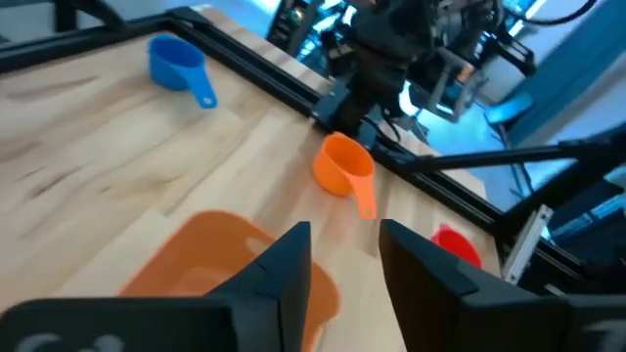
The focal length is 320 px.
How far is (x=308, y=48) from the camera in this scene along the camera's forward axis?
6.674 feet

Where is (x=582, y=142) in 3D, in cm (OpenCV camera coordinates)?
(41.4, -5.7, 48.7)

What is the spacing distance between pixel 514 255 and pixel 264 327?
611mm

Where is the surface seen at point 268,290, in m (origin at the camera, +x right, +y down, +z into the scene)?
(-0.009, 0.021, 0.061)

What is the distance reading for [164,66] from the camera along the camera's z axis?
1.447 ft

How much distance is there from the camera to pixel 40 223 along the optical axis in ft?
0.898

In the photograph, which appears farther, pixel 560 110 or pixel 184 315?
pixel 560 110

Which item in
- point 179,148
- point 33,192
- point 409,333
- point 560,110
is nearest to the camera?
point 409,333

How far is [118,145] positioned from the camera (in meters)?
0.369

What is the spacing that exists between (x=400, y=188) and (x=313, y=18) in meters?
1.770

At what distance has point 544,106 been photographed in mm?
3296

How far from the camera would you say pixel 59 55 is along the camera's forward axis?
41.2 centimetres

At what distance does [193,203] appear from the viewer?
36.1cm

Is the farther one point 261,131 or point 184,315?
point 261,131

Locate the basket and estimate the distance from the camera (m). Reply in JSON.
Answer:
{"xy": [210, 256], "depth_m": 0.286}

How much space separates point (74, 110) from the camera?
0.372 metres

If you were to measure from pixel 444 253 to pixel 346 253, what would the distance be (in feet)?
1.133

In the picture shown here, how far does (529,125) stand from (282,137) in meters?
3.759
